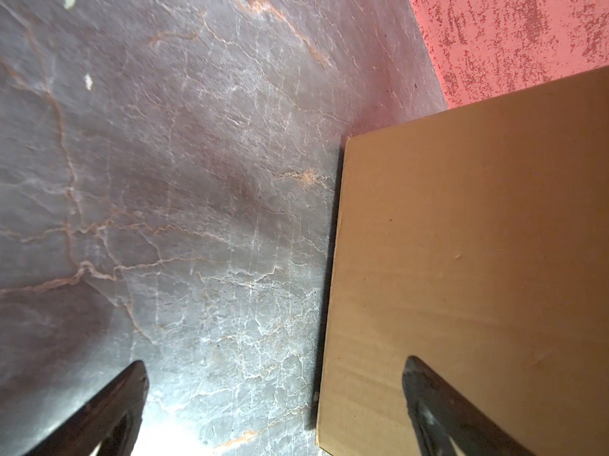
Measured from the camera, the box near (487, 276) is 14 cm away.
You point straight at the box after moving 12 cm right and 0 cm up.
